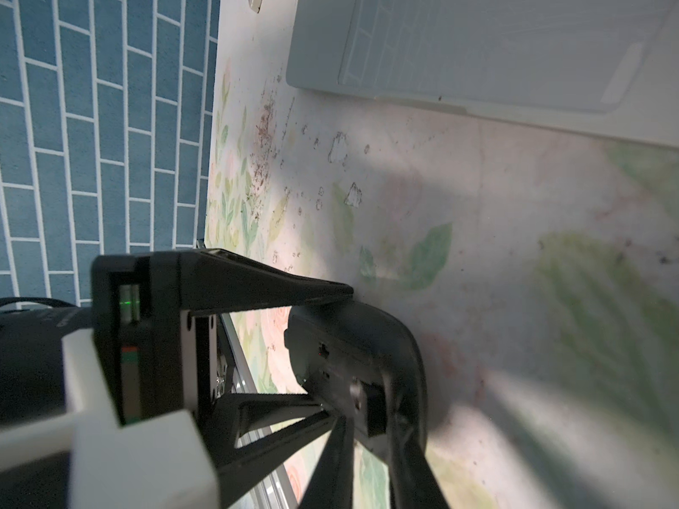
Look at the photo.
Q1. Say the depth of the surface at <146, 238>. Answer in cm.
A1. 66.3

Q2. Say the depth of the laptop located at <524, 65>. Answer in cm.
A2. 8.6

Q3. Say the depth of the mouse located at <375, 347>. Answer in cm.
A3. 11.8

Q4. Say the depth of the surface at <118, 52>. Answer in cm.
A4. 54.8

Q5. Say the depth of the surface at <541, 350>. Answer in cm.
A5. 8.2

